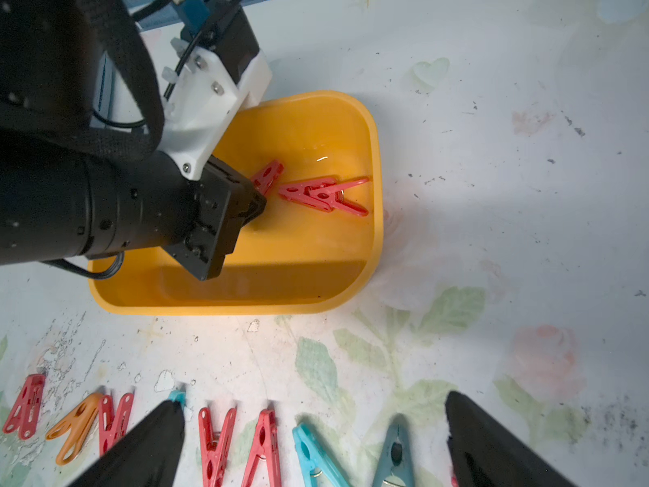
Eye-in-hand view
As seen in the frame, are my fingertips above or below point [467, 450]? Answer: Above
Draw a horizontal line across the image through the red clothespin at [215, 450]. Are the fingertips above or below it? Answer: Above
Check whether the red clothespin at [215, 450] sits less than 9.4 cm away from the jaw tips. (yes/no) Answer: No
